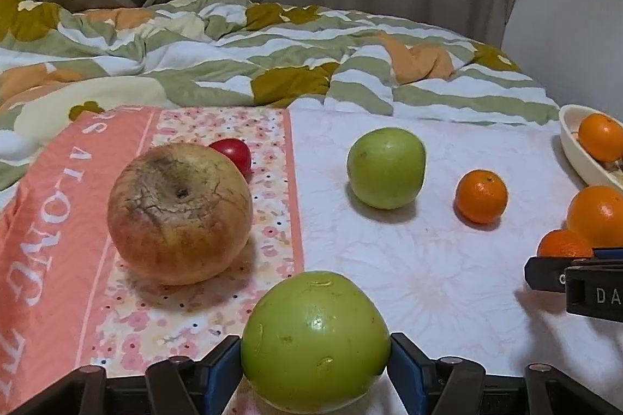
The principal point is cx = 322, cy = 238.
In centimeters, what is the displacement from the camera's optical center to the mandarin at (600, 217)? Use the axes x right, y down, z forward.
(19.9, -2.4, 23.7)
